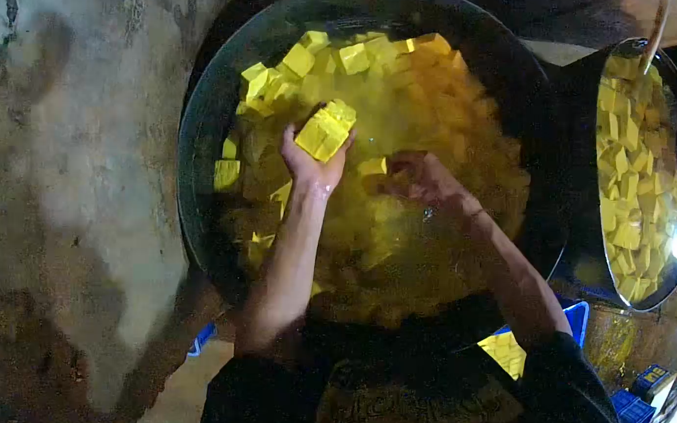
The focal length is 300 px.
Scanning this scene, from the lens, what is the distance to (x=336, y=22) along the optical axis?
44.5cm

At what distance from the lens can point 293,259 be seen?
1.222 feet

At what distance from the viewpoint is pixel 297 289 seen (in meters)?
0.357

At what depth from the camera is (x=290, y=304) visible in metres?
0.343

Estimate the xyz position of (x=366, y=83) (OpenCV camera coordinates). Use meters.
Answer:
(0.047, -0.231, 0.513)

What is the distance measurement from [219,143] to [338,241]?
260mm

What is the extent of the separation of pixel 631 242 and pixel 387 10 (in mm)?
614

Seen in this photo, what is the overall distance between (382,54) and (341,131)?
19.4 centimetres

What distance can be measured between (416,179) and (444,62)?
0.252m

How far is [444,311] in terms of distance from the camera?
0.480 metres

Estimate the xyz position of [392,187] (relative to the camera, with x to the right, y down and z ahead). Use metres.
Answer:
(0.077, -0.034, 0.432)

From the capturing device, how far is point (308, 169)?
1.338ft

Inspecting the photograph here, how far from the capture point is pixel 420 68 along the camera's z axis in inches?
19.34

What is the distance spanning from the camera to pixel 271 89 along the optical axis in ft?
1.548

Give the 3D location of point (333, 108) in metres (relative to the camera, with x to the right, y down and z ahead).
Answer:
(-0.009, -0.147, 0.421)

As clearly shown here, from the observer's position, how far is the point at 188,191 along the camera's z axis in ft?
1.252
